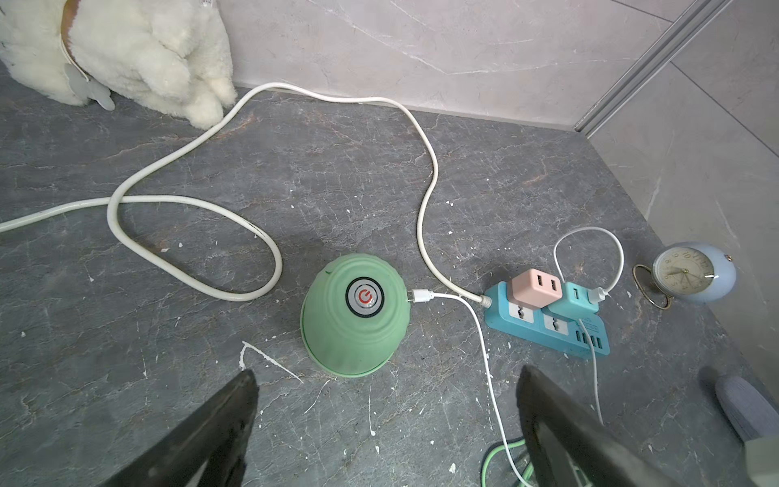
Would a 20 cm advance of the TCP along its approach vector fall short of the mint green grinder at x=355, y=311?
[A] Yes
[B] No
B
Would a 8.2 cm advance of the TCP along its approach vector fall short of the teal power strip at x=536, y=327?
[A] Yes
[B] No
A
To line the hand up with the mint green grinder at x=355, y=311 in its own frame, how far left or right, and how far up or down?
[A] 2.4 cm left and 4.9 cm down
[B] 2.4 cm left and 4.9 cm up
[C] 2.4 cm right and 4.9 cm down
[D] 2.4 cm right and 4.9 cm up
A
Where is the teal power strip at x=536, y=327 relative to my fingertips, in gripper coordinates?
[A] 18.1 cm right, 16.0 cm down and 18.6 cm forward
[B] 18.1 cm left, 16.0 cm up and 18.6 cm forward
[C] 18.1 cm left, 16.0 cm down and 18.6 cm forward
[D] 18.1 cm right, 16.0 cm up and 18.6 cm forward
A
